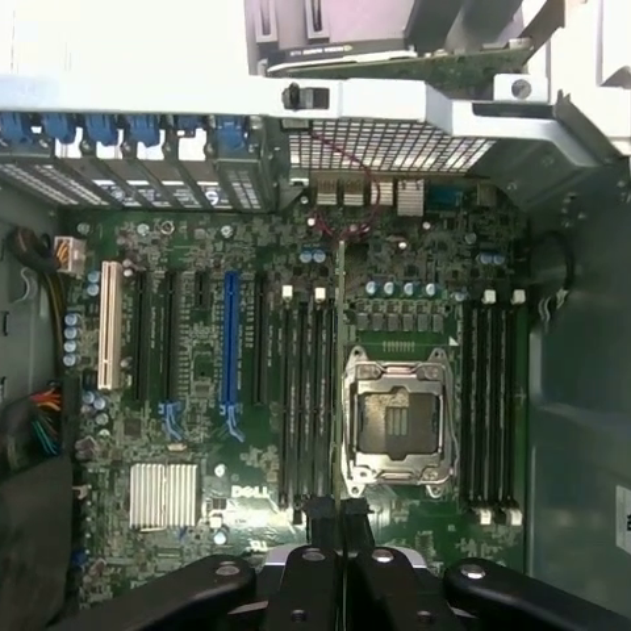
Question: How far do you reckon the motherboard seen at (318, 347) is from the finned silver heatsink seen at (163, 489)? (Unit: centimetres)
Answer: Looks like 14.2 centimetres.

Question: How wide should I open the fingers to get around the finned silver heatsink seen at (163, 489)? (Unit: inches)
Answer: 1.7 inches

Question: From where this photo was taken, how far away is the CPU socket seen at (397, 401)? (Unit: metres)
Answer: The camera is 0.356 metres from the CPU socket seen at (397, 401).

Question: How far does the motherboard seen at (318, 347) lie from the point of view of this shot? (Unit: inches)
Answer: That's 14.1 inches.

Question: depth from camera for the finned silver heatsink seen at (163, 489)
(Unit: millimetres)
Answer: 349 millimetres or so.

